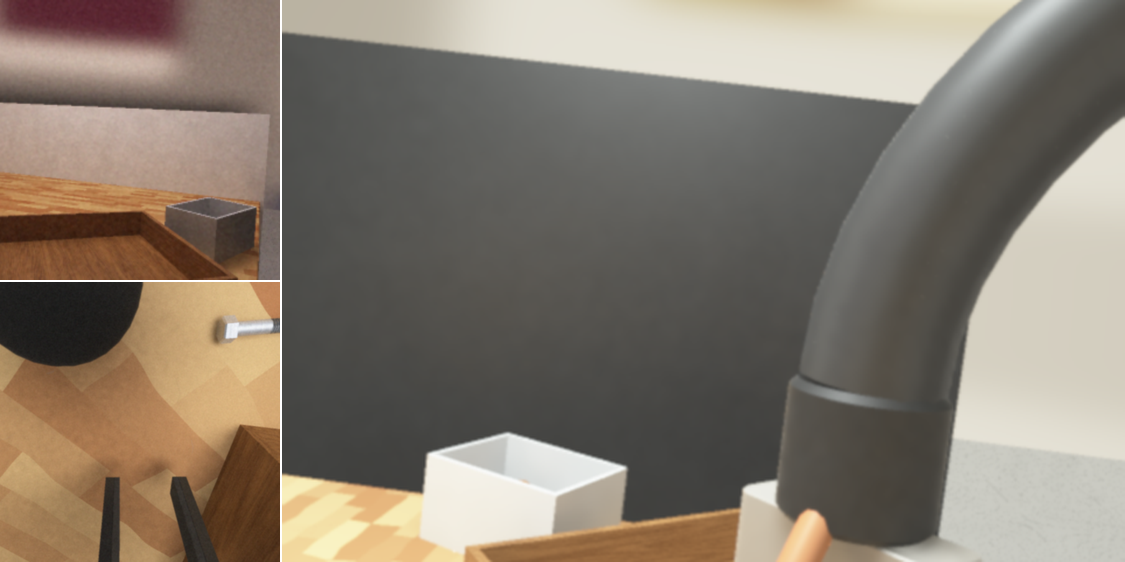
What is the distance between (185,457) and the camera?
4.18 inches

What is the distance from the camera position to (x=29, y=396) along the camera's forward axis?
8.7 cm

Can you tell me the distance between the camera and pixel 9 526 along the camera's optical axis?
0.121 meters

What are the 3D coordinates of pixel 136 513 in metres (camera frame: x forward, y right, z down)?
(0.122, -0.002, 0.052)

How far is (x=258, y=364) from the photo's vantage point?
0.088 metres

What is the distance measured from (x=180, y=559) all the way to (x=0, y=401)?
14.1 cm

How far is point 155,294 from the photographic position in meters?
0.074

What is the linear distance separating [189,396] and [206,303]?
34mm

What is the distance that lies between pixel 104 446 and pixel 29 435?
0.034 m

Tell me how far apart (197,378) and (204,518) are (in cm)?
7.9

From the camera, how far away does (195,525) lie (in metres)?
0.069

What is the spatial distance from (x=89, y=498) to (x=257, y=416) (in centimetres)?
9.1

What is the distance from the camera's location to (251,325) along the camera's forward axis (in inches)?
2.95

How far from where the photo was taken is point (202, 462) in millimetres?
108

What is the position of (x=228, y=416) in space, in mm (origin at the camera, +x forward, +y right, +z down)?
(97, 38, -2)

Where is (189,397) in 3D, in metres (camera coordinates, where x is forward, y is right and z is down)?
(0.092, 0.021, -0.010)

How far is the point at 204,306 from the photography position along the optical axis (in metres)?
0.077

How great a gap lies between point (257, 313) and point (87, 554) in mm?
155
